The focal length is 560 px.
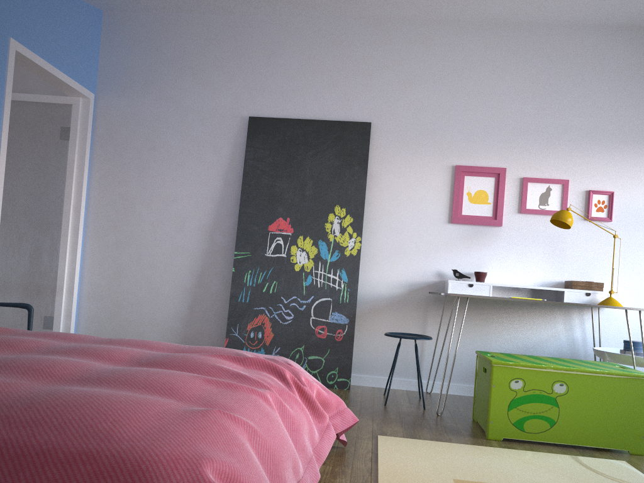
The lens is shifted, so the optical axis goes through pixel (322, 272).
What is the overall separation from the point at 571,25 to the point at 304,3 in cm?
201

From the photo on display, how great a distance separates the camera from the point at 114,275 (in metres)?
4.46

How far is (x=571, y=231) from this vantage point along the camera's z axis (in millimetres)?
4125

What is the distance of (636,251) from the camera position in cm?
408

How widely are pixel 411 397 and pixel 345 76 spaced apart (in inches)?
97.6

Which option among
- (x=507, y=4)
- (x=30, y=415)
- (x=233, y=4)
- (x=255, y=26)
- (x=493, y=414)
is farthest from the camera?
(x=255, y=26)

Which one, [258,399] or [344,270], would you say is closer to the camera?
[258,399]

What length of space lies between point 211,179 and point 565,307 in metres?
2.87

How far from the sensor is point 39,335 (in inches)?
85.9

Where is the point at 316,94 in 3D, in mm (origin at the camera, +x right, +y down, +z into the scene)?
(-47, -1384, 4343)

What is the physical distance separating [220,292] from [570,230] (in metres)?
2.69

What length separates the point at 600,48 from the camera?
13.6 feet

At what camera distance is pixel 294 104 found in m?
4.36

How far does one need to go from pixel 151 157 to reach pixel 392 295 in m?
2.20

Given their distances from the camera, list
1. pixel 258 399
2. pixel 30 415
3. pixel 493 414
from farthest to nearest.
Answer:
pixel 493 414
pixel 258 399
pixel 30 415

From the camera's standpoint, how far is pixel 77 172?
14.5ft

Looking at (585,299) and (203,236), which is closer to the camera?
(585,299)

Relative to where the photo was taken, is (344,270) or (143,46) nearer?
(344,270)

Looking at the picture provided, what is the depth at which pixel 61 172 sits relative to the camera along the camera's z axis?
441 centimetres

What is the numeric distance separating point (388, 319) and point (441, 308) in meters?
0.41

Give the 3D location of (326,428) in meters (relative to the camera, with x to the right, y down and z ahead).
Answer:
(0.01, 0.57, 2.03)

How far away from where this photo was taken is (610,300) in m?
3.78

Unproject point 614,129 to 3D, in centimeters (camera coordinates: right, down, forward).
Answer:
(216, -105, 412)
